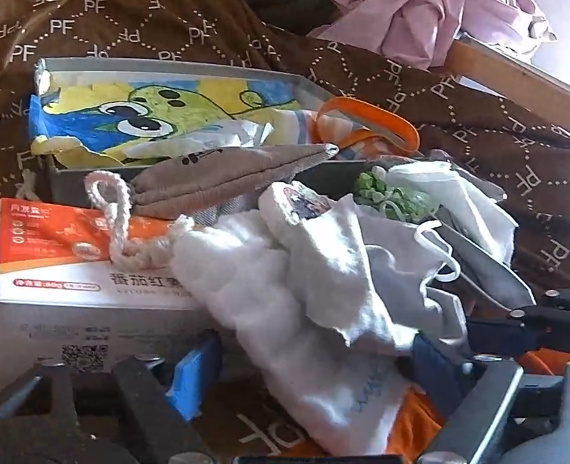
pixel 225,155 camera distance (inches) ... 9.4
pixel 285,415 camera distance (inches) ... 6.7
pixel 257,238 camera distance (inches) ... 6.7
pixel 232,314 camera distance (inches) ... 5.9
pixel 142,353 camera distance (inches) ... 6.1
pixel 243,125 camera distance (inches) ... 12.8
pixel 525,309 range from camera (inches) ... 7.4
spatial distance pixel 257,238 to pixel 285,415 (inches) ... 2.9
